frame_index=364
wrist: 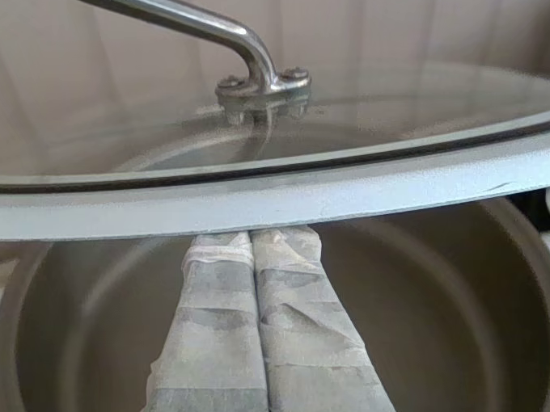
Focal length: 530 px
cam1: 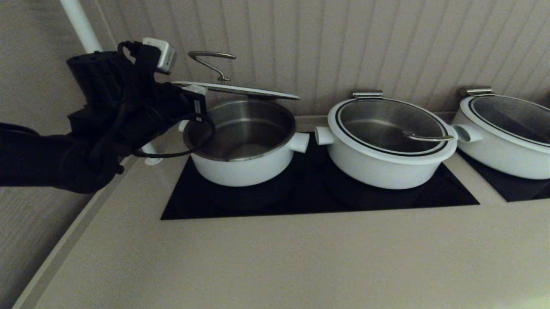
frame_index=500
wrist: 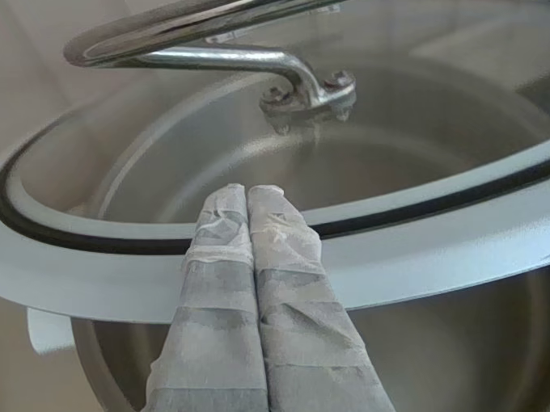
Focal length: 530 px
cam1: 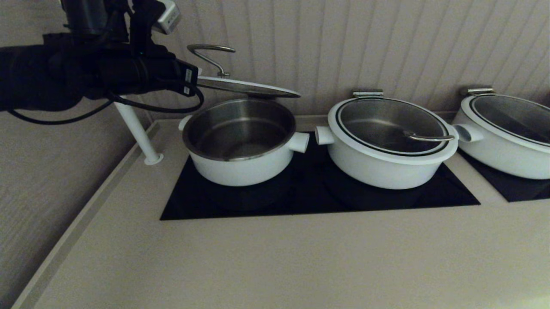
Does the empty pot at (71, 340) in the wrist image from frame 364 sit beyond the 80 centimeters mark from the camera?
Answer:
No.
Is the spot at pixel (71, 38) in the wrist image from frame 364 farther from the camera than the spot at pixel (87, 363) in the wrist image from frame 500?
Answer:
Yes.
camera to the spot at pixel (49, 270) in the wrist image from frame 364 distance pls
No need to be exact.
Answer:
Approx. 33 centimeters.
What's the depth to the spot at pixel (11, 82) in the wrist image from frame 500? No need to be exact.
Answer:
Approx. 43 centimeters.
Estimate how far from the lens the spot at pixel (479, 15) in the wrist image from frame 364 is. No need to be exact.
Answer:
Approx. 56 centimeters.
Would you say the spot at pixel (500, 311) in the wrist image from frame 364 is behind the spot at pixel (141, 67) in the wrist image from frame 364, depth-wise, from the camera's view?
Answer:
No.
